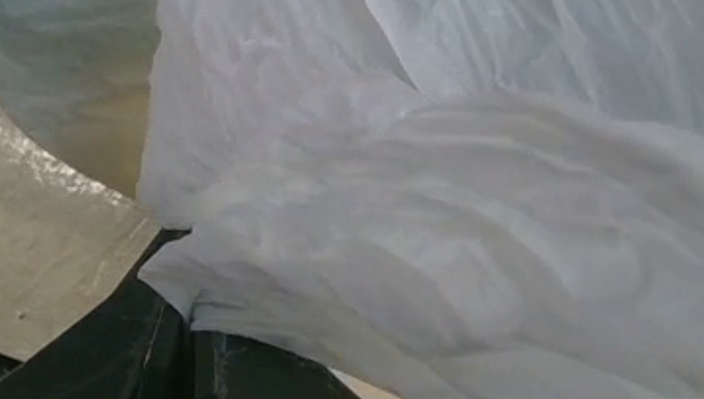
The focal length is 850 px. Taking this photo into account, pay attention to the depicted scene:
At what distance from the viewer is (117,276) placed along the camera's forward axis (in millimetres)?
291

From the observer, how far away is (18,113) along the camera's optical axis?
0.238 m

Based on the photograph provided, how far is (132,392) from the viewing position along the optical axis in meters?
0.078

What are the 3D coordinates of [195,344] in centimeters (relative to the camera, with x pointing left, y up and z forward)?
(1.7, -1.6, 9.3)

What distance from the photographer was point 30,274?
0.272 m

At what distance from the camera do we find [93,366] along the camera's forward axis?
3.28 inches

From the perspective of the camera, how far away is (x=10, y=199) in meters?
0.255

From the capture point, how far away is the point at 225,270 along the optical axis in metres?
0.115

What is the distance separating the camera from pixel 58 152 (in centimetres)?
25.3

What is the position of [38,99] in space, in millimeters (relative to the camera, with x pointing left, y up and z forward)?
(91, 29, 234)

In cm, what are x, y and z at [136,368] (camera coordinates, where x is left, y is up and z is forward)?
(2.2, -1.7, 8.4)

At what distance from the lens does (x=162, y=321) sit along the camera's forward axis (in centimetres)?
9.7
